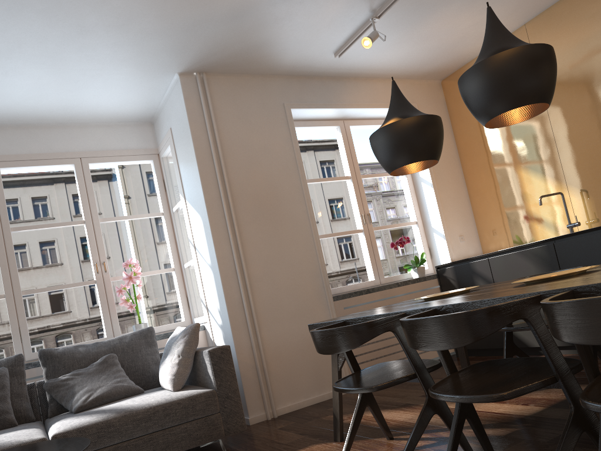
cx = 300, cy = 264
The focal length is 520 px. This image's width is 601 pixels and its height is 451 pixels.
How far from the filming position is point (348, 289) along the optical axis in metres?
4.79

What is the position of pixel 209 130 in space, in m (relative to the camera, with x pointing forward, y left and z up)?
(4.11, 0.72, 1.06)

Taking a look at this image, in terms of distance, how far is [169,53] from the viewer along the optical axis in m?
3.78

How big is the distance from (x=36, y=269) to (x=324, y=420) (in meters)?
56.7

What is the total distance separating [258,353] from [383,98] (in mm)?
2782

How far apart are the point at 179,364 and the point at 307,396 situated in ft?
4.00

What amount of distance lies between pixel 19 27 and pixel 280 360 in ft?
9.33

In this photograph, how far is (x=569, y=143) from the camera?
14.4ft

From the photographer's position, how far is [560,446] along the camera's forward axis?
1.63 metres

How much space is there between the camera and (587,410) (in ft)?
5.46

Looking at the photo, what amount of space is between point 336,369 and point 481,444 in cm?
98

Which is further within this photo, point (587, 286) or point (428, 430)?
point (428, 430)

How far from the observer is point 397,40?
4360 mm

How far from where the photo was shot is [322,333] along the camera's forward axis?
2.35 metres

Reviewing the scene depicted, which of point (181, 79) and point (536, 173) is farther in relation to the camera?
point (536, 173)

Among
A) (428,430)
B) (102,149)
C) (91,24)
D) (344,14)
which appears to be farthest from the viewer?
(102,149)

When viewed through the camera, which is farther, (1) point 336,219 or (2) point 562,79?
(1) point 336,219

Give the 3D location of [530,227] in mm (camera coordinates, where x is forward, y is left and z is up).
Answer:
(4826, -2137, 344)

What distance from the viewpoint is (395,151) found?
278cm

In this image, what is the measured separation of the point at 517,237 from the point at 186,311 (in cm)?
321

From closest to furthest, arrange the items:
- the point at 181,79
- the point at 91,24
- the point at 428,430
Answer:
the point at 428,430
the point at 91,24
the point at 181,79

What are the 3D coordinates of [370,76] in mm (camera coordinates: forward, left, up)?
(4971, -666, 1799)

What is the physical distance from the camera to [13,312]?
13.6ft
